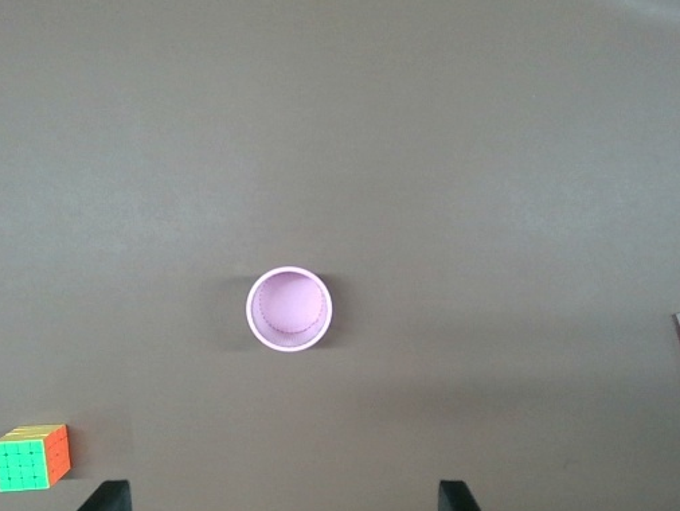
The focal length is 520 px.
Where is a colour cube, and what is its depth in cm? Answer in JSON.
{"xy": [32, 456], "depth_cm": 59.3}
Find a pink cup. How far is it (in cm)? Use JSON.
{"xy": [289, 304], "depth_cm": 63.8}
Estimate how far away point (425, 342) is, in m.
0.655
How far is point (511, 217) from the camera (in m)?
0.642
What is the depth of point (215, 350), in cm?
64.7
